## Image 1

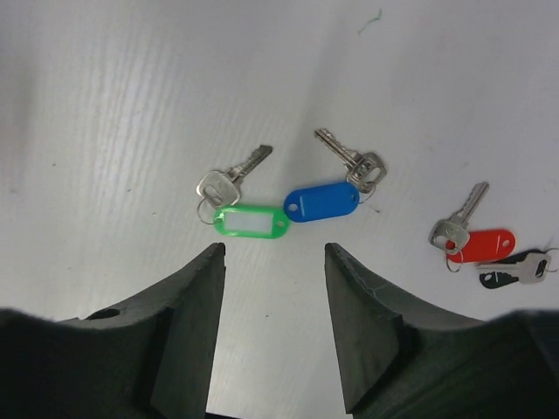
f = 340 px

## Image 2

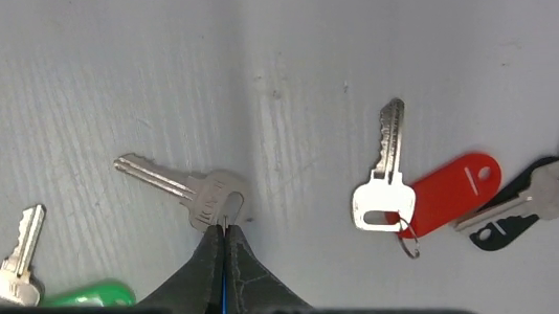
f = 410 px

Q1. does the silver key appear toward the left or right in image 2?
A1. right

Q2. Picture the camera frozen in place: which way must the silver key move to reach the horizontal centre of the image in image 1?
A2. left

